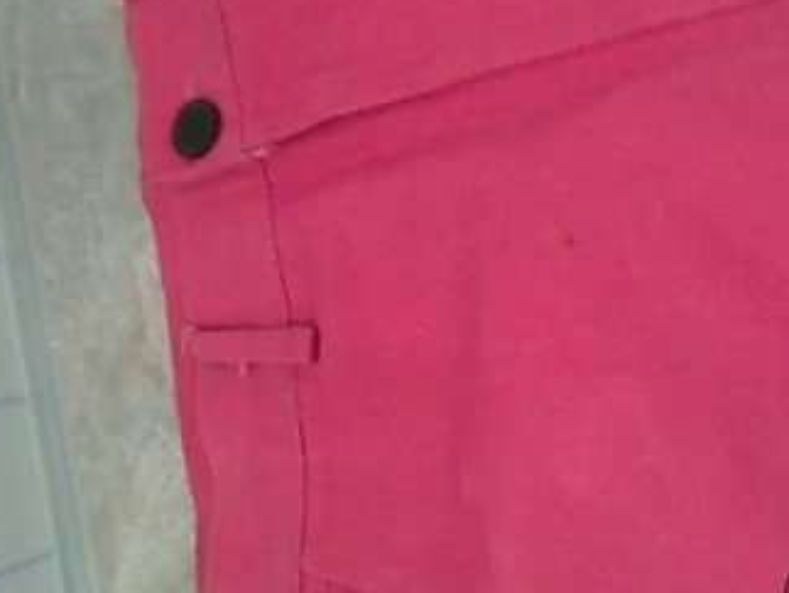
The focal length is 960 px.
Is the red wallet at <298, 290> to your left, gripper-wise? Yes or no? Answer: I'd need a view that shows the red wallet, and this one doesn't.
How far forward along the approach axis does the dark button sit relative to the gripper's fingertips, in mm? Answer: I'd say 247 millimetres.
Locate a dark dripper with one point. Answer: I don't see any dark dripper in this image.
